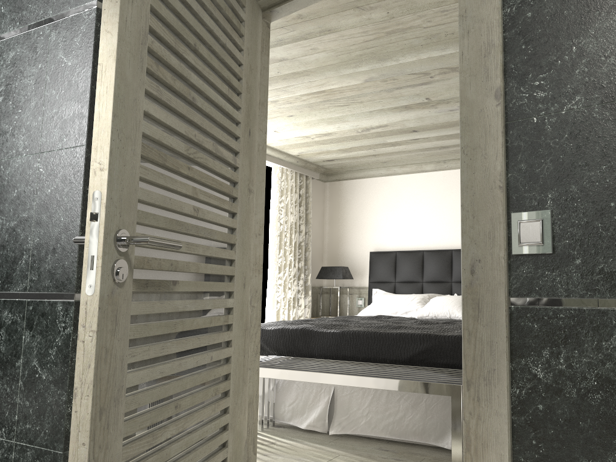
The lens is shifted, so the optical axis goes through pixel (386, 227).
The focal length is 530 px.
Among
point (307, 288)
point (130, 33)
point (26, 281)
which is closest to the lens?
point (130, 33)

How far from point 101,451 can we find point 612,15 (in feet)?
5.95

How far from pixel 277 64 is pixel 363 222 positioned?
3.73 metres

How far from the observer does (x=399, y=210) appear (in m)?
7.26

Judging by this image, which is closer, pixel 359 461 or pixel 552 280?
pixel 552 280

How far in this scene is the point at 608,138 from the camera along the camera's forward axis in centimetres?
148

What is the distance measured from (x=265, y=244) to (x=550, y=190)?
5.56m

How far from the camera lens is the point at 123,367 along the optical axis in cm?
142

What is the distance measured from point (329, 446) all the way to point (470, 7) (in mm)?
3073

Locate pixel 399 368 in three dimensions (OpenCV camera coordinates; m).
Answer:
(0.08, 0.98, 3.64)

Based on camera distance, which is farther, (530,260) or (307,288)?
(307,288)

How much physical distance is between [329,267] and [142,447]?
5643 mm

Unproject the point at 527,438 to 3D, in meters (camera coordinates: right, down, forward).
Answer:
(0.41, 0.61, 1.53)

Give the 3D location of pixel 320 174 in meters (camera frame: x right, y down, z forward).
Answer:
(-0.96, -0.76, 7.59)

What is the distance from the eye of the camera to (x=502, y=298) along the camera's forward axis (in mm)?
1601

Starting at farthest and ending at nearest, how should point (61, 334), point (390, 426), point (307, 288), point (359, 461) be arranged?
1. point (307, 288)
2. point (390, 426)
3. point (359, 461)
4. point (61, 334)

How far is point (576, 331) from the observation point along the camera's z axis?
4.85 feet

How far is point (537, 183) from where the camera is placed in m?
1.59

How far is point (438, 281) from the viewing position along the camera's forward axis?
22.2 ft

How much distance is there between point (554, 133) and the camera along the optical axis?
5.16ft

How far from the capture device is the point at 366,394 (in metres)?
3.93

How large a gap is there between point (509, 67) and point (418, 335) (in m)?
2.53
